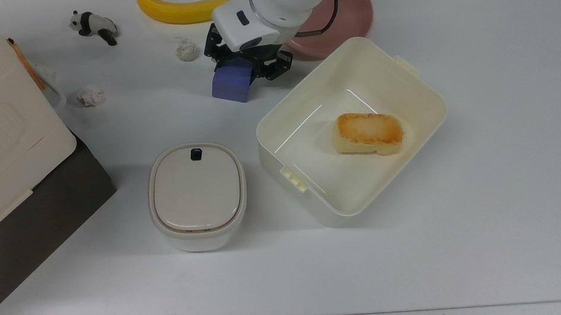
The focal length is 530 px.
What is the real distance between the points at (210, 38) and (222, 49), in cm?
5.2
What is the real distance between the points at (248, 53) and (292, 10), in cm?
13.6
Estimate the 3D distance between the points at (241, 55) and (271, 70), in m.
0.07
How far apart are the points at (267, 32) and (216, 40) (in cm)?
14.3
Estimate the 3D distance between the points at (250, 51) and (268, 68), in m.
0.11
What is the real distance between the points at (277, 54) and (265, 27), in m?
0.13
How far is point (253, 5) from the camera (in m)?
0.69
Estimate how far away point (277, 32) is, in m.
0.70
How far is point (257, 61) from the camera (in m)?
0.82
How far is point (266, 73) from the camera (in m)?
0.87
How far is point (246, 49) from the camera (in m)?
0.77
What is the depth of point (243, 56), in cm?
83.5
